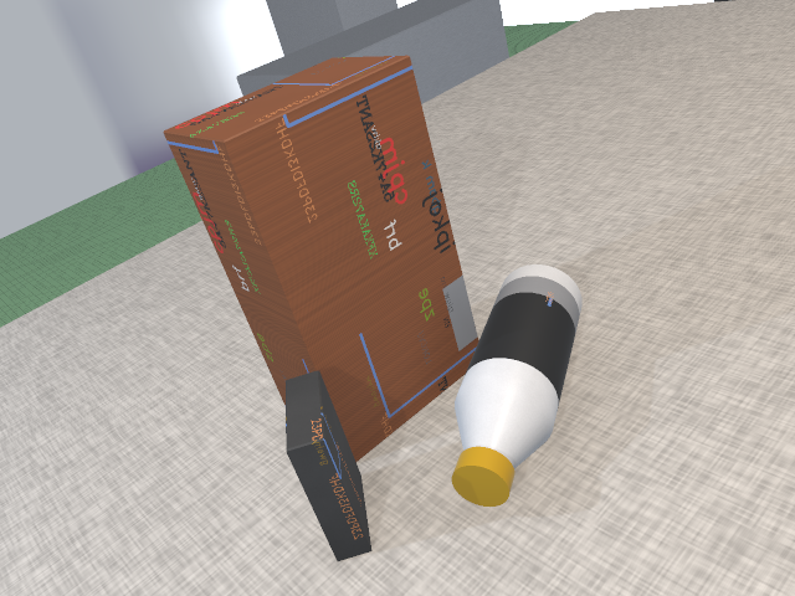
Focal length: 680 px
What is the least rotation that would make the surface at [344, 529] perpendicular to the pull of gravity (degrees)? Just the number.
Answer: 90
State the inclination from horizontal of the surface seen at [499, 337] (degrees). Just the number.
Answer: 11
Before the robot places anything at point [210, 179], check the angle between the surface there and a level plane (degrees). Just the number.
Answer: 90
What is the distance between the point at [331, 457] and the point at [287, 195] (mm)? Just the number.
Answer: 132
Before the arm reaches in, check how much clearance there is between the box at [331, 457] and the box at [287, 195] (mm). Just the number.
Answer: 11
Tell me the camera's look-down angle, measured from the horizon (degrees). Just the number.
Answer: 30
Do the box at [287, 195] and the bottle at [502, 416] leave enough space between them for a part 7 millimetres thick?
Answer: Yes
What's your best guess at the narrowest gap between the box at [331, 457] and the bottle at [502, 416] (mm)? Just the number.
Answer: 51
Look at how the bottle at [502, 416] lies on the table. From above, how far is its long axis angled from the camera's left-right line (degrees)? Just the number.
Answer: 69
